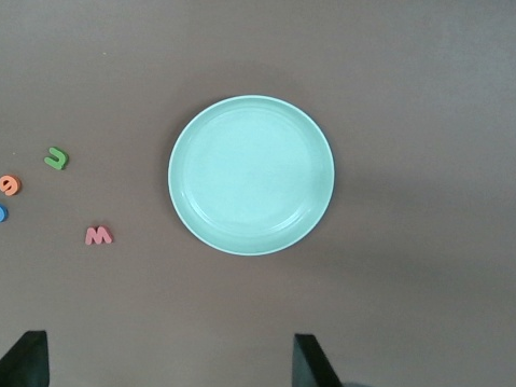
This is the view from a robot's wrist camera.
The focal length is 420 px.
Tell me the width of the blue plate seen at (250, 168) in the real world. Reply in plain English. The blue plate seen at (250, 168): about 19.7 cm.
